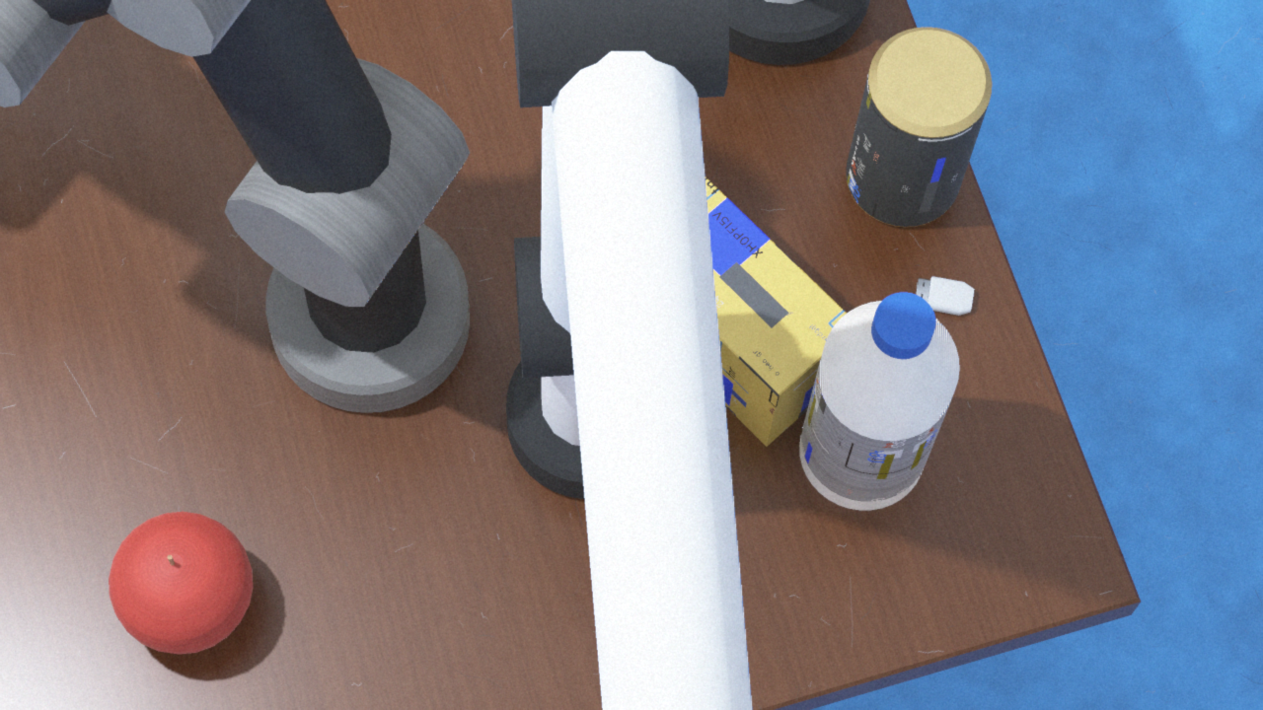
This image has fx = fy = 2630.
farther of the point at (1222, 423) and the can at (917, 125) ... point at (1222, 423)
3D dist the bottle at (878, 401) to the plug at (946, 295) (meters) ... 0.19
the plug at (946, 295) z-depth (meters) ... 1.48
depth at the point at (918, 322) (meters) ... 1.27
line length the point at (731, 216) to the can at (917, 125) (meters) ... 0.11
